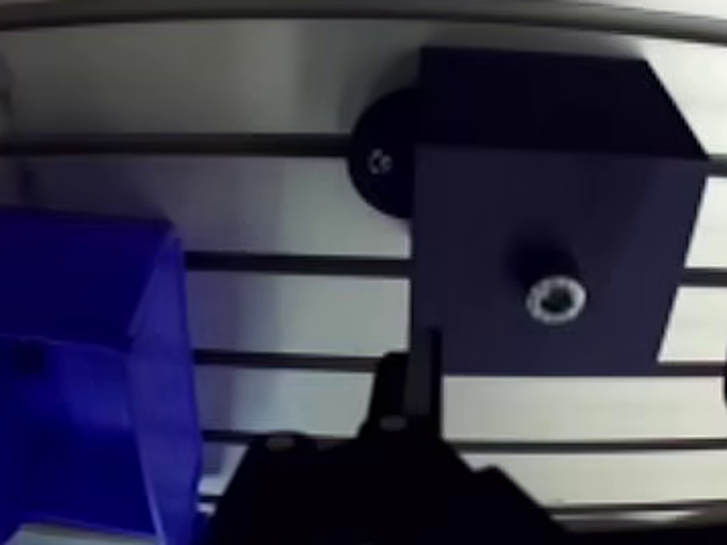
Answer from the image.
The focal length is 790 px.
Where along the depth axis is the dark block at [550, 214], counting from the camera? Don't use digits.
nineteen centimetres
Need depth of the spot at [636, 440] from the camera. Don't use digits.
thirty-five centimetres
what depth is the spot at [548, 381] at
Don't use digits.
thirty-two centimetres
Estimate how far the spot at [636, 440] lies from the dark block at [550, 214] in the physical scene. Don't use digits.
twenty centimetres
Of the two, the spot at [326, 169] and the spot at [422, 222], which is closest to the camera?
the spot at [422, 222]
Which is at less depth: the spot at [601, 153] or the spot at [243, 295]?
the spot at [601, 153]
